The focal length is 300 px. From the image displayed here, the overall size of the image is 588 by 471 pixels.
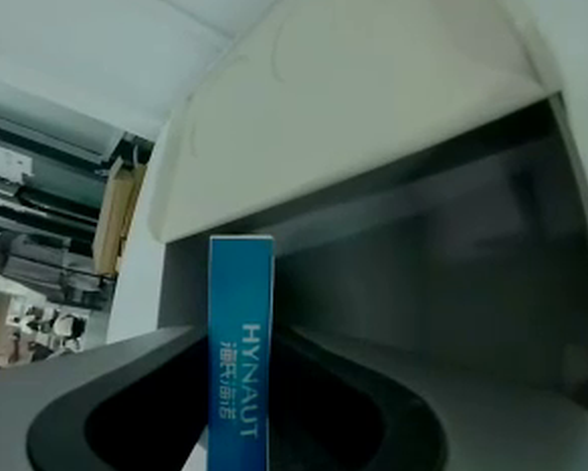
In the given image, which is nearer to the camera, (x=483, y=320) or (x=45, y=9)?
(x=483, y=320)

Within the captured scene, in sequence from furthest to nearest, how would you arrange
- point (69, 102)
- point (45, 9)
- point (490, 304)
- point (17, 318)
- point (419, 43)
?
1. point (17, 318)
2. point (69, 102)
3. point (45, 9)
4. point (490, 304)
5. point (419, 43)

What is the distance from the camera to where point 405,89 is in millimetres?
87

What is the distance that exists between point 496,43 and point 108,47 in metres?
0.605

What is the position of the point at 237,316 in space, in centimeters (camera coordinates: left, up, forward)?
(1.9, -2.8, 10.5)

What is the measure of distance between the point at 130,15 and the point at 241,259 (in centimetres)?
51.5

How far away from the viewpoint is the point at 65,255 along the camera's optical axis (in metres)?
2.436

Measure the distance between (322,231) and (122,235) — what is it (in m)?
0.617

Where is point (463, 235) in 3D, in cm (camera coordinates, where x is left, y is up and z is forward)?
(-7.6, -0.2, 13.3)

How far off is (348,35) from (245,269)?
100 mm

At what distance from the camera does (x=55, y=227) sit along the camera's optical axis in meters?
2.255

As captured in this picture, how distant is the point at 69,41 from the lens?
15.42 inches

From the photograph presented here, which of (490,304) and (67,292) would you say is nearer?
(490,304)

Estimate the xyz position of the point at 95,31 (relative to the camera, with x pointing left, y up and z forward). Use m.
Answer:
(0.342, 0.353, 0.385)

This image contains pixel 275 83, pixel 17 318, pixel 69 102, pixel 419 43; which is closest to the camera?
pixel 419 43

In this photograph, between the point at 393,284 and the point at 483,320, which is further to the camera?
the point at 393,284

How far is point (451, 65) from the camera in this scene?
2.96 inches

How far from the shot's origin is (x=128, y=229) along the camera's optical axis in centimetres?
64.9

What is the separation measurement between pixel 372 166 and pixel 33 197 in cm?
242.7

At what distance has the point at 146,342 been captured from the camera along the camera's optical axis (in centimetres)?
9.0

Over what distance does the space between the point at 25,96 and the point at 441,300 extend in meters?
1.515

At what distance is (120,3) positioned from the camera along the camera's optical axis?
34.6 cm

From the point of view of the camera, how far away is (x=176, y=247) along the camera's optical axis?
8.66 inches
